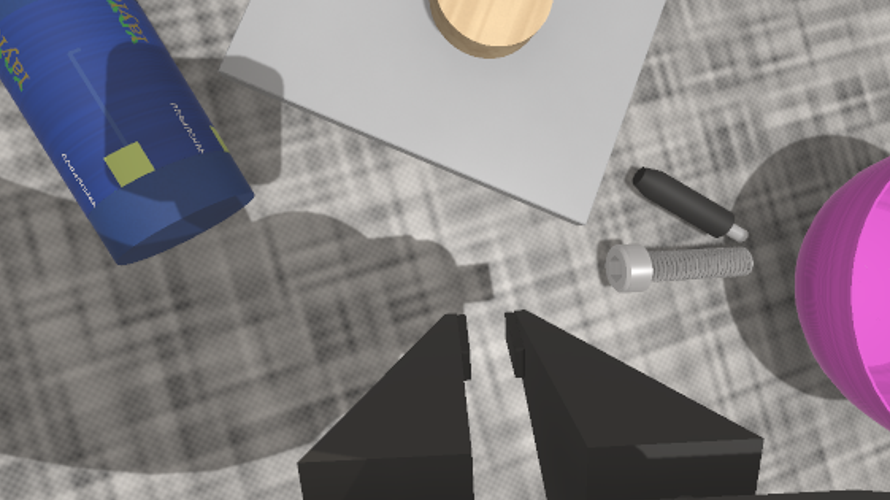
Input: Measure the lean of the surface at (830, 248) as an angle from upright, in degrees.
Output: 7
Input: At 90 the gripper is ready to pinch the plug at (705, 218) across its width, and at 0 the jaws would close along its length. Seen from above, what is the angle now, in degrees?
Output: 31
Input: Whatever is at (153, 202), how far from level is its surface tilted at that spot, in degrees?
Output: 2
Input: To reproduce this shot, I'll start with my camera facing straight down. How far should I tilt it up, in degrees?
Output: 10
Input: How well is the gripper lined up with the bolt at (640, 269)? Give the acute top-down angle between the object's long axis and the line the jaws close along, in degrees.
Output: 1
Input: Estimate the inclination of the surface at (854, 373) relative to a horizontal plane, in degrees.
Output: 87
